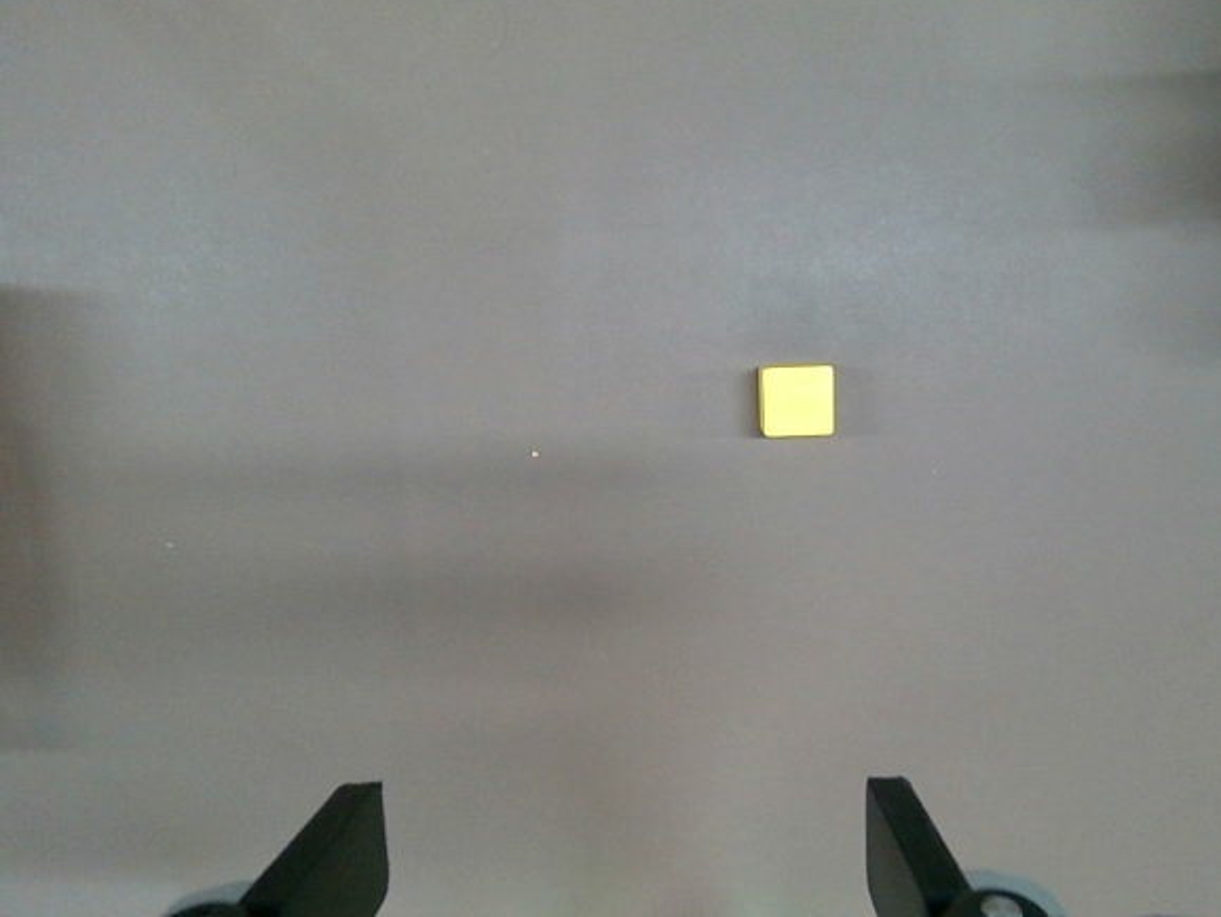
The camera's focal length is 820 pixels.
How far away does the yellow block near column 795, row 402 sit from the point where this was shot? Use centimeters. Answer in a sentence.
Measured from the camera, the yellow block near column 795, row 402 is 58.3 cm away.

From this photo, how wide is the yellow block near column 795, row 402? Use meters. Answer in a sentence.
The yellow block near column 795, row 402 is roughly 0.054 m across.

